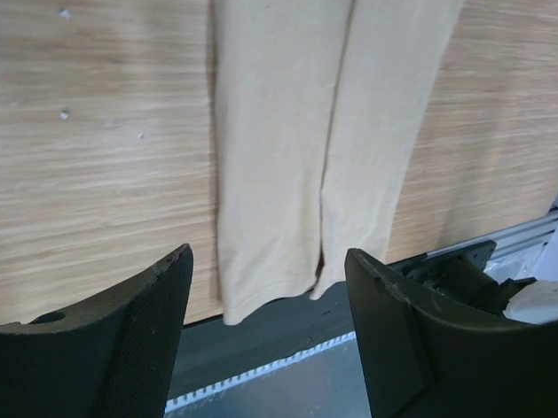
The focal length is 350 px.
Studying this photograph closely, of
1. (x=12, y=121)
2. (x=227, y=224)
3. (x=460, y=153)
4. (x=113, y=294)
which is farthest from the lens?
(x=460, y=153)

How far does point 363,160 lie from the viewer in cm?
34.0

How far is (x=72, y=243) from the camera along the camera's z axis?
24.9cm

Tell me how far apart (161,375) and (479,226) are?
533 millimetres

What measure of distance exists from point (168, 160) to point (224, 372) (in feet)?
0.891

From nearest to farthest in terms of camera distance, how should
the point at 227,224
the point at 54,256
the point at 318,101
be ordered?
the point at 54,256, the point at 318,101, the point at 227,224

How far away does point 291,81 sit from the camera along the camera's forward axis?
0.264 m

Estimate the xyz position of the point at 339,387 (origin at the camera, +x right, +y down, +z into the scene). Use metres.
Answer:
(0.099, 0.293, 0.566)

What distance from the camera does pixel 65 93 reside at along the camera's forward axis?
203 mm

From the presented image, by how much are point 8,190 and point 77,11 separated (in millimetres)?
116

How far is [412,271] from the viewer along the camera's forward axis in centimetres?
47.5

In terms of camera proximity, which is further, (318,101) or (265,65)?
(318,101)

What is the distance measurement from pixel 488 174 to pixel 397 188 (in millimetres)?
166

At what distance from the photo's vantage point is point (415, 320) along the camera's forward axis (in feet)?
0.257

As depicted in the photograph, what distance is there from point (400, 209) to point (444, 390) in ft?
1.183

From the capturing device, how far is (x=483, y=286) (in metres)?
0.466

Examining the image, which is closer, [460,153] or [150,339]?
[150,339]

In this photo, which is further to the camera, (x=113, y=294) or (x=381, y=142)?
(x=381, y=142)

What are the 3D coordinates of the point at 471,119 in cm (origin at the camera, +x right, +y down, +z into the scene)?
(21.4, -10.0, 38.4)

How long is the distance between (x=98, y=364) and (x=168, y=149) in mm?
197

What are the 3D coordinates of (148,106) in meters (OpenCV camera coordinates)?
(-0.085, -0.067, 0.227)

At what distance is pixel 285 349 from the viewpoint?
0.435 meters

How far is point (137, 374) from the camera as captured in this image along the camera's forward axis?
8.9 cm
